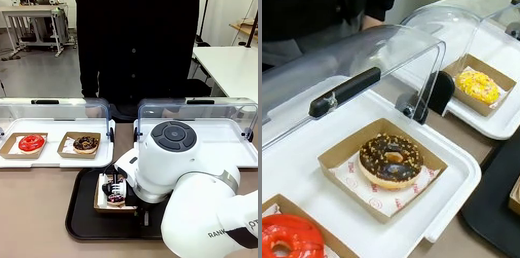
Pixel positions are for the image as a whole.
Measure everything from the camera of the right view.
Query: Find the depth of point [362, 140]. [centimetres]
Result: Close to 55.3 cm.
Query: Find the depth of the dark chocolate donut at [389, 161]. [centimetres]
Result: Close to 52.3 cm.
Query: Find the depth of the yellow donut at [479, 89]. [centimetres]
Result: Close to 69.9 cm.
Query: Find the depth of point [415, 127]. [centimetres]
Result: Close to 59.6 cm.
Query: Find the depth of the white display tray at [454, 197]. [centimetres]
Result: Close to 51.2 cm.
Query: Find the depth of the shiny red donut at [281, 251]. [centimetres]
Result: Close to 38.3 cm.
